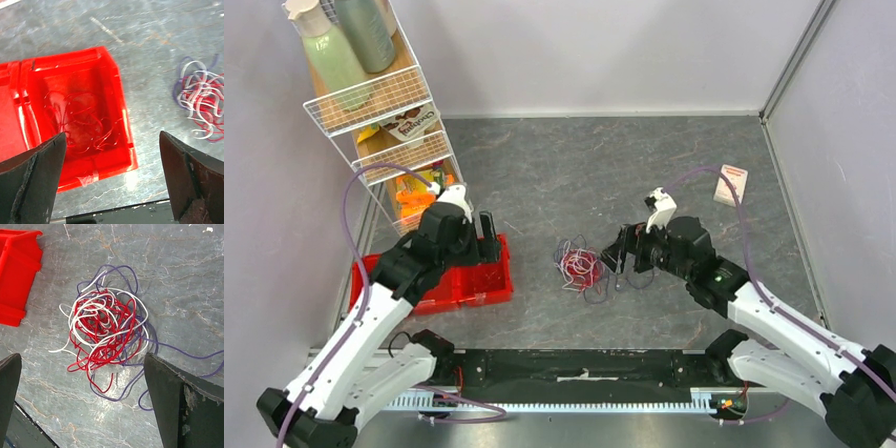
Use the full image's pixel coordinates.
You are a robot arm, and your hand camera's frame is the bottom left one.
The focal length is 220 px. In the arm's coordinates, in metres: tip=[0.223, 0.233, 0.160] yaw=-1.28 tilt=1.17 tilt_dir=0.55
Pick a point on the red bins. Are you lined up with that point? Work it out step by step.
Red bins: pixel (13, 271)
Where the gripper would land if lowered straight down: (143, 368)
Error right in the image ≈ -0.182 m
Error up in the image ≈ 0.159 m
Image right, in the arm's axes = (cos(yaw), sin(yaw)) = (cos(-1.28), sin(-1.28)) = (0.287, -0.958)
Image up, in the arm's axes = (-sin(yaw), cos(yaw)) = (0.958, 0.287)
Move = error right · image right + error up · image up = -0.182 · (0.287, -0.958) + 0.159 · (0.958, 0.287) = (0.100, 0.220) m
New position = tip + move = (0.223, 0.233) + (0.100, 0.220) = (0.323, 0.453) m
Distance to move = √(0.100² + 0.220²) = 0.242 m
Lined up (within 0.02 m)? 0.242 ≥ 0.02, so no
